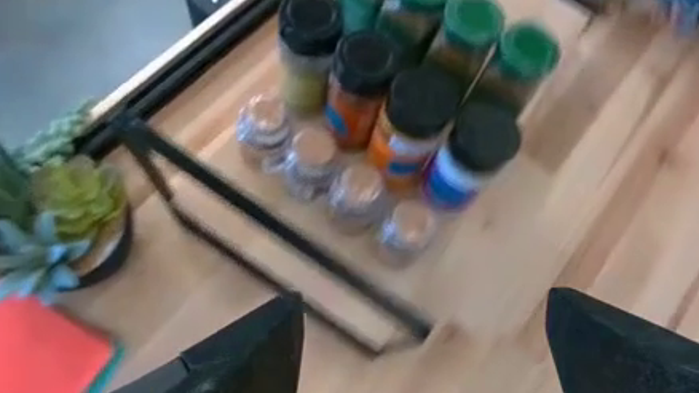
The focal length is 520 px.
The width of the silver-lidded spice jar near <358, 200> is 0.04 meters.
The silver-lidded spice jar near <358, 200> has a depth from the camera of 0.36 meters.
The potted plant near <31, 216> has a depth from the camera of 0.34 meters.
